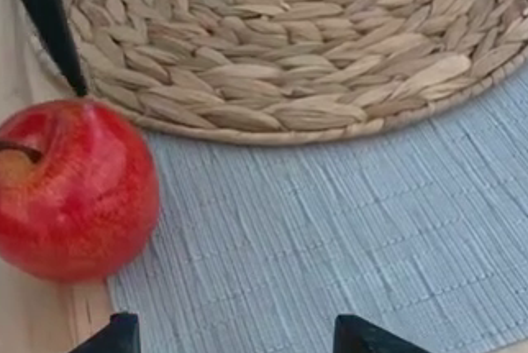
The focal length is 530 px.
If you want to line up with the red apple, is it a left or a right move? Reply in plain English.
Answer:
My answer: left.
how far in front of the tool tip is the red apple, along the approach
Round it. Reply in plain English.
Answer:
Something like 10 cm.
